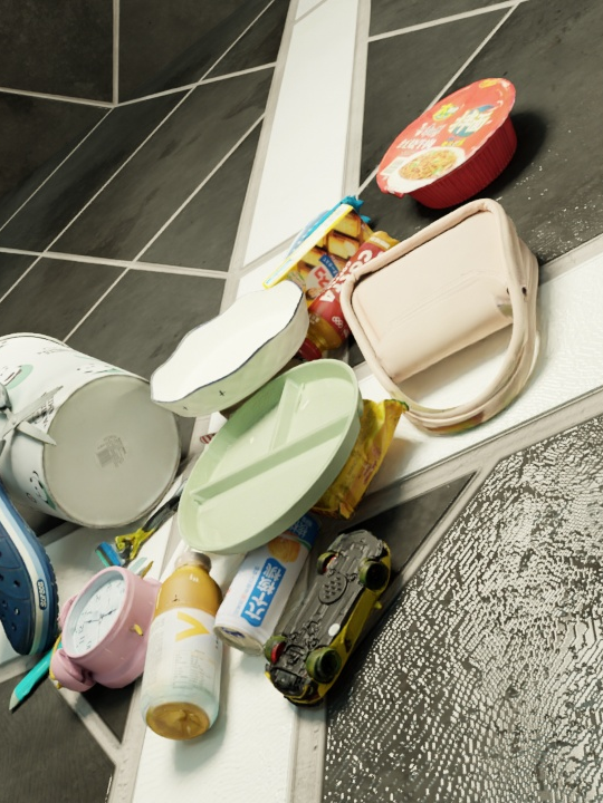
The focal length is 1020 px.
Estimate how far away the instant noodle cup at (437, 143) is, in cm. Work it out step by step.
Edge pixels: (381, 190), (516, 90)
Real size parallel to the image plane ≈ 20.4 cm
Size in pixels = √((516 − 381)² + (190 − 90)²) = 168 px
Depth = focal length × real size ÷ size in pixels = 1020 × 20.4 ÷ 168 = 123.9 cm
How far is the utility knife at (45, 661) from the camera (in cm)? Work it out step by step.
Edge pixels: (151, 559), (7, 709)
Real size parallel to the image plane ≈ 22.9 cm
Size in pixels = √((151 − 7)² + (709 − 559)²) = 208 px
Depth = focal length × real size ÷ size in pixels = 1020 × 22.9 ÷ 208 = 112.3 cm
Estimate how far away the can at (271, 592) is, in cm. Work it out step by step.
Edge pixels: (306, 515), (238, 649)
Real size parallel to the image plane ≈ 13.8 cm
Size in pixels = √((306 − 238)² + (649 − 515)²) = 150 px
Depth = focal length × real size ÷ size in pixels = 1020 × 13.8 ÷ 150 = 93.8 cm
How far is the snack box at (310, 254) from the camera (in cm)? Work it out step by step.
Edge pixels: (347, 197), (274, 286)
Real size parallel to the image plane ≈ 13.9 cm
Size in pixels = √((347 − 274)² + (286 − 197)²) = 115 px
Depth = focal length × real size ÷ size in pixels = 1020 × 13.9 ÷ 115 = 123.3 cm
